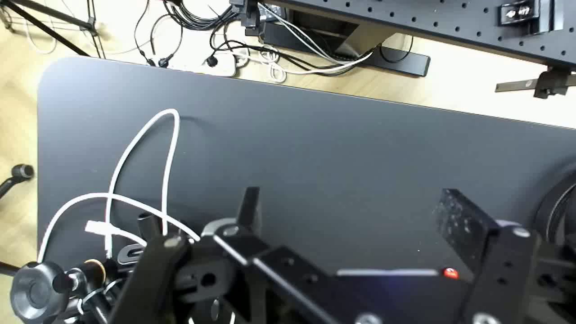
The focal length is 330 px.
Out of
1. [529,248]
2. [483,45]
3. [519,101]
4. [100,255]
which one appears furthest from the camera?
[519,101]

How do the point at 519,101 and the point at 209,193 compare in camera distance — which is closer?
the point at 209,193

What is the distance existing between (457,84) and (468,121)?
889 mm

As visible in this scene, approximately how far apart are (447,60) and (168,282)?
1363mm

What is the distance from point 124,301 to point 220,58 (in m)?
1.21

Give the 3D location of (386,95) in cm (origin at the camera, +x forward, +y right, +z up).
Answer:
(125.1, 36.7, 25.9)

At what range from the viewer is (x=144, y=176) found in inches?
19.19

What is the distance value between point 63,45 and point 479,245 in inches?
57.97

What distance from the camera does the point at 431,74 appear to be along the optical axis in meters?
1.24

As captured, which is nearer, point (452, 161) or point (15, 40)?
point (452, 161)

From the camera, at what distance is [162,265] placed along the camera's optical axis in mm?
97

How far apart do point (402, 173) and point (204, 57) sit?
93.6 centimetres

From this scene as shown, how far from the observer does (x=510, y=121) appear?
477 mm

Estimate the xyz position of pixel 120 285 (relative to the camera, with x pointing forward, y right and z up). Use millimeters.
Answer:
(464, -238, -171)

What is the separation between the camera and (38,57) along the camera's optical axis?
47.84 inches

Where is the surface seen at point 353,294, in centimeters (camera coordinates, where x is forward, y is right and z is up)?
(7.8, 1.5, -3.1)

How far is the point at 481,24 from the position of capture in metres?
0.44

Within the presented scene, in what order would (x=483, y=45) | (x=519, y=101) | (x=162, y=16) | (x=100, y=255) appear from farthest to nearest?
(x=519, y=101) > (x=162, y=16) > (x=100, y=255) > (x=483, y=45)

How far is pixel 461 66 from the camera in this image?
123.6 cm

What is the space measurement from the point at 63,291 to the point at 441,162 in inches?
20.81

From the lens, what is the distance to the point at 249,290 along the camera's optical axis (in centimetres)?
9.8

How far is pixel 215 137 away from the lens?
47.8 cm
